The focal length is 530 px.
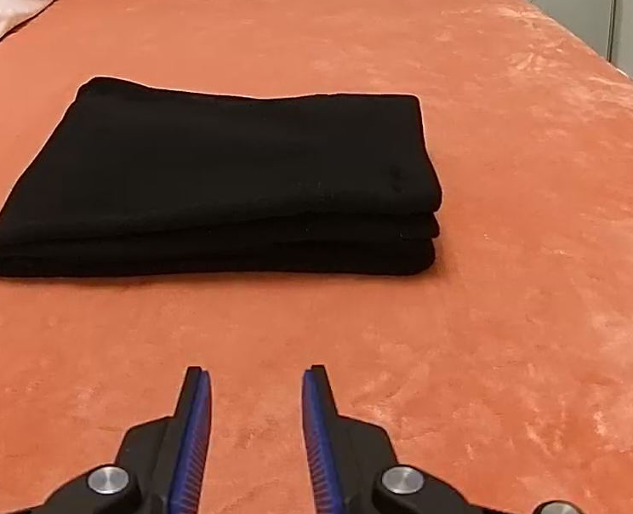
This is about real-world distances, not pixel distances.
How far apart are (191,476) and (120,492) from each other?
1.5cm

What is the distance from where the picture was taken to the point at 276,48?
69.4cm

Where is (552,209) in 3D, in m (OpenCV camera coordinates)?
(0.184, -0.035, 0.376)

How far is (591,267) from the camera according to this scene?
0.321 m

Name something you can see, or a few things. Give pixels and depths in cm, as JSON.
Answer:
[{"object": "folded pants", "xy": [225, 176], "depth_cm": 33.2}]

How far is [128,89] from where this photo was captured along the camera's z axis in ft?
1.420

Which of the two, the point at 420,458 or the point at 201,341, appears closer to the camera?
the point at 420,458

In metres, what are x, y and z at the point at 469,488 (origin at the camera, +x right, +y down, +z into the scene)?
(0.069, 0.100, 0.207)

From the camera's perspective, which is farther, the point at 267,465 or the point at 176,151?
the point at 176,151

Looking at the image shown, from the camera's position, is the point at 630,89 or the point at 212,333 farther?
the point at 630,89

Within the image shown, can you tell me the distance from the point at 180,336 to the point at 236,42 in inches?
22.25

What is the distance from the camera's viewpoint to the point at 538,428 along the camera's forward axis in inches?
9.02

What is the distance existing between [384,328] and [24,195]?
0.263 metres

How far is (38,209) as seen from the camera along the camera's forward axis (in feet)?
1.044

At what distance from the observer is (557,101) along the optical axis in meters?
0.545

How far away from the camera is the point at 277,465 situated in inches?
8.55

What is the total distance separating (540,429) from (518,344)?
2.21 inches

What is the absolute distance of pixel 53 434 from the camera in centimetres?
22.3
